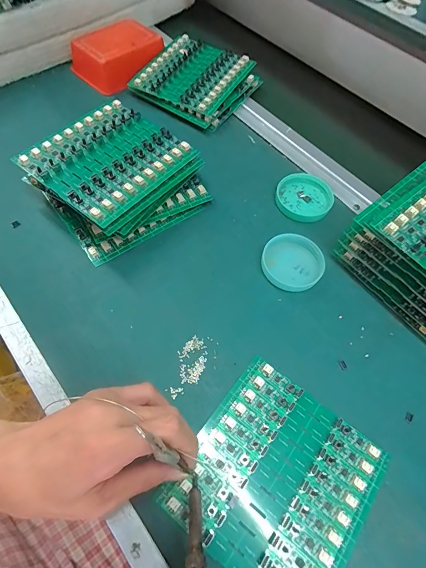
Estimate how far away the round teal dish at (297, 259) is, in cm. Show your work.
Edge pixels: (260, 263), (325, 263)
Physical size ≈ 6.9 cm
Size in the image = 325 - 260 = 65 px
Focal length ≈ 330 px
Depth = focal length × physical size / size in the image = 330 × 6.9 / 65 = 35.0 cm
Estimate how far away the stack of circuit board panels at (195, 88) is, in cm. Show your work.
Edge pixels: (127, 86), (261, 82)
Physical size ≈ 19.6 cm
Size in the image = √((261 - 127)² + (86 - 82)²) = 134 px
Depth = focal length × physical size / size in the image = 330 × 19.6 / 134 = 48.3 cm
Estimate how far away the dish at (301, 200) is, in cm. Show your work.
Edge pixels: (274, 197), (334, 197)
Physical size ≈ 7.2 cm
Size in the image = 334 - 274 = 60 px
Depth = focal length × physical size / size in the image = 330 × 7.2 / 60 = 39.6 cm
